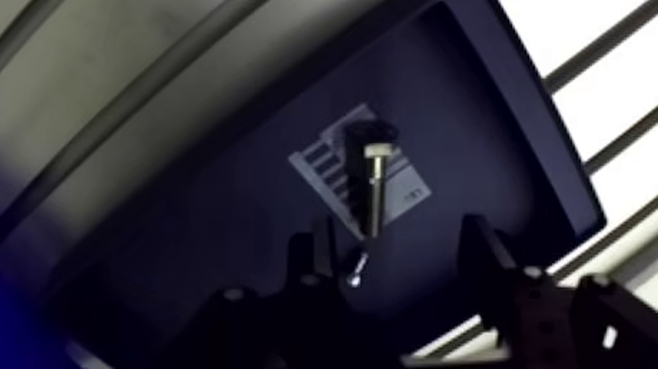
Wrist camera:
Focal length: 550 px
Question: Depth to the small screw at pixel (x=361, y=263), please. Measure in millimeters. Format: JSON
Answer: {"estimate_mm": 230}

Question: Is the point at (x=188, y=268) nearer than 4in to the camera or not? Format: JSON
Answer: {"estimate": false}

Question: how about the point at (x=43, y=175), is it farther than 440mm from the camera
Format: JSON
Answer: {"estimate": false}

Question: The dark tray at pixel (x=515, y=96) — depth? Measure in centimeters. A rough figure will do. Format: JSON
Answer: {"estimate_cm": 18}

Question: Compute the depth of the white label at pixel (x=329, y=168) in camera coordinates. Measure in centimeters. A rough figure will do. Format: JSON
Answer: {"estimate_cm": 21}

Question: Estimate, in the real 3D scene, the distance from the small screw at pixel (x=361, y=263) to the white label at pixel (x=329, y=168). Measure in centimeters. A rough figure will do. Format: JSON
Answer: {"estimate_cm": 5}

